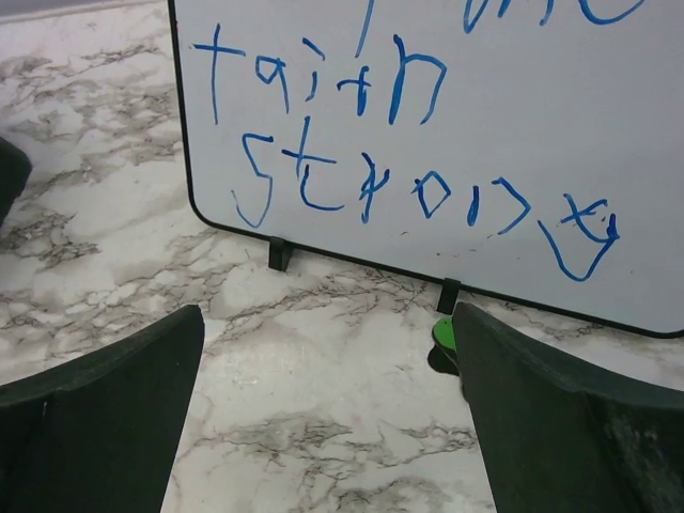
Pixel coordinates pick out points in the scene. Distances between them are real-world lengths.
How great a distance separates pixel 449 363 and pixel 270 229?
0.19 metres

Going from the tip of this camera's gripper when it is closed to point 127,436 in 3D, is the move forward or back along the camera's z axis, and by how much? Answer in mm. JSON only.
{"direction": "back", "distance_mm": 55}

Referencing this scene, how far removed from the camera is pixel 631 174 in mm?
261

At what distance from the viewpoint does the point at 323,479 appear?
335 millimetres

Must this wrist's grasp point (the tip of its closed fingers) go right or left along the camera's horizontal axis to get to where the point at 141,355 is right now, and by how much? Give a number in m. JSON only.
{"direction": "left", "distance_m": 0.043}

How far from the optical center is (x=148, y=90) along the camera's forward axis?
0.48 metres

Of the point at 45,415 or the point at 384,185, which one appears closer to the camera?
the point at 45,415

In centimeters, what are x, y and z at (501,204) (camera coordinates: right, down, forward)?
(11.1, -3.8, 29.6)

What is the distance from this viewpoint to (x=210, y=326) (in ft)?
1.27

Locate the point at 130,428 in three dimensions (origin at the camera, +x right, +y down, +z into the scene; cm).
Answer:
(-4.9, 3.9, 9.6)

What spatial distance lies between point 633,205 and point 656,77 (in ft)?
0.25

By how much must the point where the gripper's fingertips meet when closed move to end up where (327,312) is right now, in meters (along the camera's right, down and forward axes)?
(-0.009, 0.028, 0.225)

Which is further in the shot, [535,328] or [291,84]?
[535,328]

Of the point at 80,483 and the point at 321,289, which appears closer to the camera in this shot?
the point at 80,483

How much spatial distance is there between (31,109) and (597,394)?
632 millimetres

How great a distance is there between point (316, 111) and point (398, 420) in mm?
250

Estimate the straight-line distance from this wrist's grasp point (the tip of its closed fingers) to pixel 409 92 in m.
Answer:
0.19

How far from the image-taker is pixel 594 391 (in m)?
0.07

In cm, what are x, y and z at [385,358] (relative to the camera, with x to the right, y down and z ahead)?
(3.4, 8.4, 35.5)

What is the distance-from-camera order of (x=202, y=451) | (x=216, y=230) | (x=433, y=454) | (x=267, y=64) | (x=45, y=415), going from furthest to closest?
1. (x=216, y=230)
2. (x=202, y=451)
3. (x=433, y=454)
4. (x=267, y=64)
5. (x=45, y=415)

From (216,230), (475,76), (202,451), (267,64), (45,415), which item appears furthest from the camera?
(216,230)

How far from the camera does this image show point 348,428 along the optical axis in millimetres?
343

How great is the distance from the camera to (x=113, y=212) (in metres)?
0.44

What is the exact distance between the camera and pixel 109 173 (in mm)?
453

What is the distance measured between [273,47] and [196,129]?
0.10 metres

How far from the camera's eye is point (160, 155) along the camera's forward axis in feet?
1.48

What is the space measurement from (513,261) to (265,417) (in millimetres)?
239
